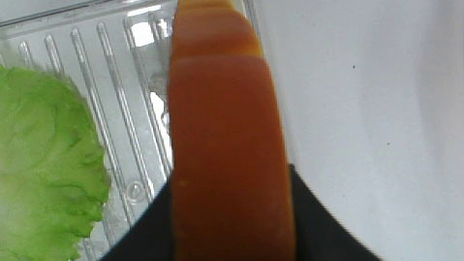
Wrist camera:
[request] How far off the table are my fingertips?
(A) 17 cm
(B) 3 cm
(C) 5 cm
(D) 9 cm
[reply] D
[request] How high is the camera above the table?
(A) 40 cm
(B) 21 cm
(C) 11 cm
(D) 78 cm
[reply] B
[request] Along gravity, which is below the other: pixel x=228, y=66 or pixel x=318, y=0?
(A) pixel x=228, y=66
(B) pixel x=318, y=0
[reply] B
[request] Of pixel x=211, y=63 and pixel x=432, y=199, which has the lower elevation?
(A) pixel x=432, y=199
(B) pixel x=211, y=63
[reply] A
